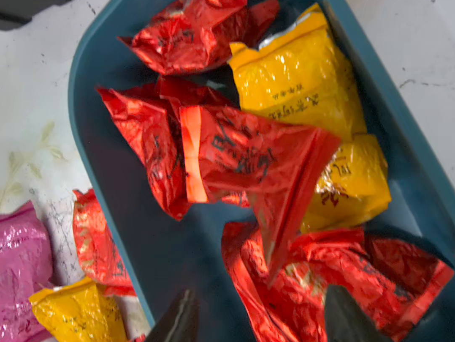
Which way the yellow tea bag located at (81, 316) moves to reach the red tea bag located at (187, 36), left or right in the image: right.
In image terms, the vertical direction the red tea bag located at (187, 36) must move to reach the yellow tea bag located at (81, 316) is down.
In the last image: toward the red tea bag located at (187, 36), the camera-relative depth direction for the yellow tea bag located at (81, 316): closer
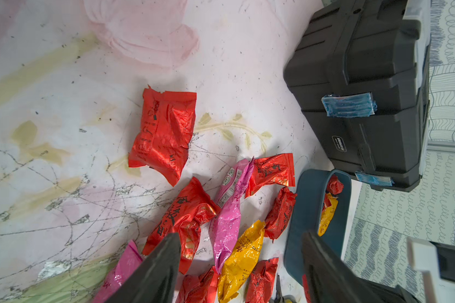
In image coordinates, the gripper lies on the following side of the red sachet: right.
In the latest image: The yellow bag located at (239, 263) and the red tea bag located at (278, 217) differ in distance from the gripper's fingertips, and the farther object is the red tea bag.
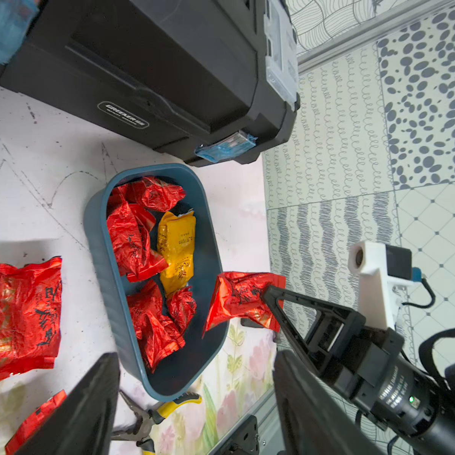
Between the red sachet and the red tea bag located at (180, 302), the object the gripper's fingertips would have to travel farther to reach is the red tea bag.
